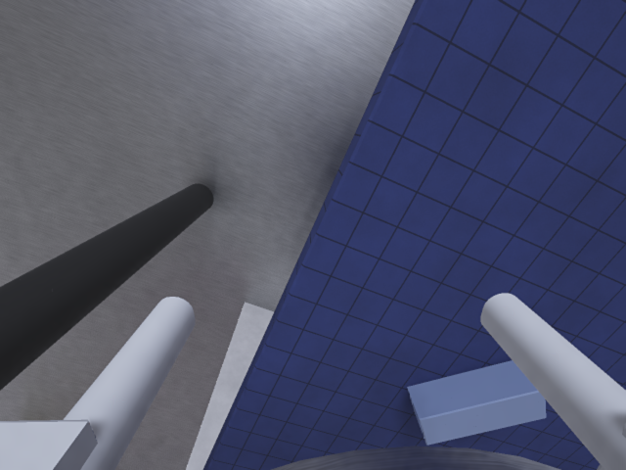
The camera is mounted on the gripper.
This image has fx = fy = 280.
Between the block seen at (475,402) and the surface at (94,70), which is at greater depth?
The surface at (94,70) sits farther back.

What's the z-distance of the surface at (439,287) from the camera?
The camera is 22.0 centimetres from the surface at (439,287).

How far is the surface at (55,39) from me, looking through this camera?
The camera is 73.5 centimetres from the surface at (55,39).

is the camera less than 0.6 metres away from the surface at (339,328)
Yep

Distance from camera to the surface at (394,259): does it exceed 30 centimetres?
Nope

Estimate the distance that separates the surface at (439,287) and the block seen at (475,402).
Best guess: 10.0 centimetres.

